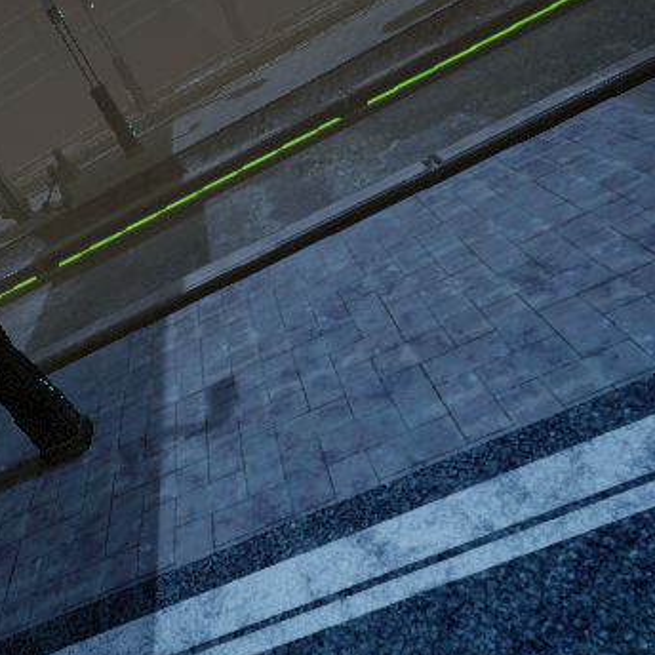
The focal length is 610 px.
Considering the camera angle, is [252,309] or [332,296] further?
[252,309]

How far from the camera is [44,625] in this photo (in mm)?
5590

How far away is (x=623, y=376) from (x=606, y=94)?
7.50m

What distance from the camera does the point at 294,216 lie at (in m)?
13.6

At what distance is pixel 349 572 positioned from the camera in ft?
16.3

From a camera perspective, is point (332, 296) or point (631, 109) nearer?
point (332, 296)

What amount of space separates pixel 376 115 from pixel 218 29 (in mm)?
17434

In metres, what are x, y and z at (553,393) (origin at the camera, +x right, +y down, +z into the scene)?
(1.90, 0.57, 5.68)

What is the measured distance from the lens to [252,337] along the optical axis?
8.23 m

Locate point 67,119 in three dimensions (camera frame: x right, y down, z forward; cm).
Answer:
(-1367, -1093, 3011)

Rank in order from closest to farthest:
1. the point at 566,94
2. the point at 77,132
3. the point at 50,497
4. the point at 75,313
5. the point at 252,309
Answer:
the point at 50,497 → the point at 252,309 → the point at 566,94 → the point at 75,313 → the point at 77,132

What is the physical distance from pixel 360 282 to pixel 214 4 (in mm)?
26568

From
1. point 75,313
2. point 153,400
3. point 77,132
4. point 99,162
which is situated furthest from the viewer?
point 77,132

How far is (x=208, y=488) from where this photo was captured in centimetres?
627

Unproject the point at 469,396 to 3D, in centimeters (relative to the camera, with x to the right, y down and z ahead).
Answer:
(127, 65, 599)

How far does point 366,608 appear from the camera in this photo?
4.68 metres

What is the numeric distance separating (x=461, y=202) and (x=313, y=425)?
13.8ft

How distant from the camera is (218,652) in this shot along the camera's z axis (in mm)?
4785

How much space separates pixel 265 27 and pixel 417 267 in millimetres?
26739

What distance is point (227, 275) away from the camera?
11.1m

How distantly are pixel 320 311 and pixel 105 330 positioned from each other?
5.15 m

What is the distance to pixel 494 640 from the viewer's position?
422cm

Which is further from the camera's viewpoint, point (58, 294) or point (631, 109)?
point (58, 294)
